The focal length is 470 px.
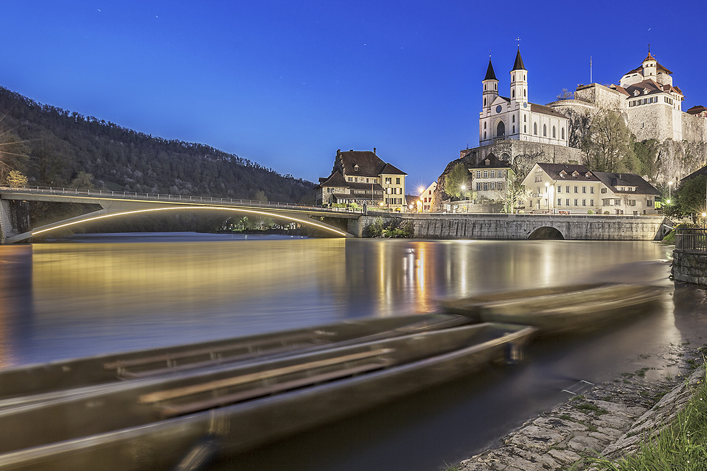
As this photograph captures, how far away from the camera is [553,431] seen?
5.47 metres

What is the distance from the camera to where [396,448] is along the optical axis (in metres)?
6.04

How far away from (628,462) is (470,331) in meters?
6.43

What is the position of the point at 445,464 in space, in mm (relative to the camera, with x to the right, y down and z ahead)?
(1094, 2707, 5595)

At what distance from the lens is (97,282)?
2586cm

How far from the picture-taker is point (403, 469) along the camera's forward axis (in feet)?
18.3

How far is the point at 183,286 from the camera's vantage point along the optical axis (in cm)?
2455

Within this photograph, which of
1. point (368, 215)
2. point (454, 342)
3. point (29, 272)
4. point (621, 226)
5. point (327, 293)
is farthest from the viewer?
point (368, 215)

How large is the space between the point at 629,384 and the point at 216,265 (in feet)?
108

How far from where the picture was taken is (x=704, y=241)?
68.3 feet

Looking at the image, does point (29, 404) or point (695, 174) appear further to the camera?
point (695, 174)

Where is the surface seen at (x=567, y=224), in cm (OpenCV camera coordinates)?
(3033, -158, 6500)

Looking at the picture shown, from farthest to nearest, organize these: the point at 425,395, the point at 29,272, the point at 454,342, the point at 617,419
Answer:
the point at 29,272 → the point at 454,342 → the point at 425,395 → the point at 617,419

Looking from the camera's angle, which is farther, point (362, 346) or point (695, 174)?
point (695, 174)

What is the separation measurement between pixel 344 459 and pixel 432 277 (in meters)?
22.8

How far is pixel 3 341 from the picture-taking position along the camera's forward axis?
44.8 ft

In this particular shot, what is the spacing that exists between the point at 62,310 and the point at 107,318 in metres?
2.93

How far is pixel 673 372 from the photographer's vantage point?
27.4 feet

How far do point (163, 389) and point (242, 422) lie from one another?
3.24ft

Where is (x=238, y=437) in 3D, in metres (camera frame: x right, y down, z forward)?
(-1.34, 2.38, 5.68)

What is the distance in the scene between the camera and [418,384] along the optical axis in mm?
7692

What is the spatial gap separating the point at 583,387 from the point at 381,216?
219 ft

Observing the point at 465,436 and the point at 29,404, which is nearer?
the point at 29,404
